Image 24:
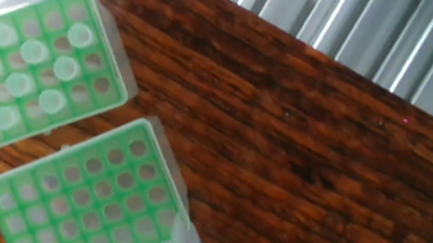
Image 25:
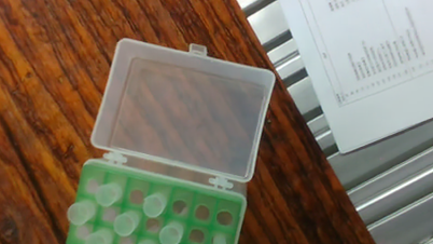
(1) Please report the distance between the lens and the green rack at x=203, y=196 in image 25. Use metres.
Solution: 0.354 metres.
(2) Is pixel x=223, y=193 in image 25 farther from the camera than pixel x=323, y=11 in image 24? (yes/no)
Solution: No.
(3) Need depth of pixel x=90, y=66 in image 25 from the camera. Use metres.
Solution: 0.497 metres.
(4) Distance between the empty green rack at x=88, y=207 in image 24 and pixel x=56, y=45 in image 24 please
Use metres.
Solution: 0.113 metres.
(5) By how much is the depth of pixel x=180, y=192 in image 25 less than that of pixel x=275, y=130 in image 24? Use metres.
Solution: 0.191 metres.
